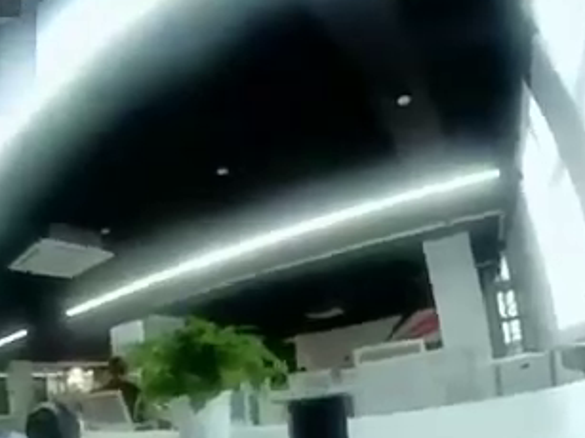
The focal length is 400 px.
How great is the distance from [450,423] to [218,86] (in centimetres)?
244.7

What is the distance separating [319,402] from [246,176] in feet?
11.212

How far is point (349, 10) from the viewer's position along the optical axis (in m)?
2.237

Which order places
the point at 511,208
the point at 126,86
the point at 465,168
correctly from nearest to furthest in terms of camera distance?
the point at 126,86 < the point at 465,168 < the point at 511,208

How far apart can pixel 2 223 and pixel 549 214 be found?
5.007 meters

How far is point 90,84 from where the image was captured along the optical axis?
2.284m

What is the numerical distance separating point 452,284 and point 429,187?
5.661 ft

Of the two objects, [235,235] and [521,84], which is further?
[235,235]

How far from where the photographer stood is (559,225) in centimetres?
298.7

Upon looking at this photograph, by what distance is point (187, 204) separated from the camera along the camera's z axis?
3.698 metres

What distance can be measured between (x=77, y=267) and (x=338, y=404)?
4.363 meters

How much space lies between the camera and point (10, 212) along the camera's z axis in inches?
118.50

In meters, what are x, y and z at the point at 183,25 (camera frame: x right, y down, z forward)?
(-0.562, -1.169, 2.128)

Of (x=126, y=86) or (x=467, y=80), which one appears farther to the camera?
(x=467, y=80)

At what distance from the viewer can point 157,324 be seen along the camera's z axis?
185.13 inches

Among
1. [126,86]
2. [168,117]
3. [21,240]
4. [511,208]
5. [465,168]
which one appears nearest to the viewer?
[126,86]

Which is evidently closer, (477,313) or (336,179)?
(336,179)

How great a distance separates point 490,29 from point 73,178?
3.356 meters

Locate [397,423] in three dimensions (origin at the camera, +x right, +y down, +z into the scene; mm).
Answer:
(265, 466, 852)

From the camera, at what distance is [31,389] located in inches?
157.92

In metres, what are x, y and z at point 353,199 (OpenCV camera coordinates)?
(0.630, -0.222, 4.189)

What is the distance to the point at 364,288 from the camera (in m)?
5.670

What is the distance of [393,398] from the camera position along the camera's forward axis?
1.325 meters
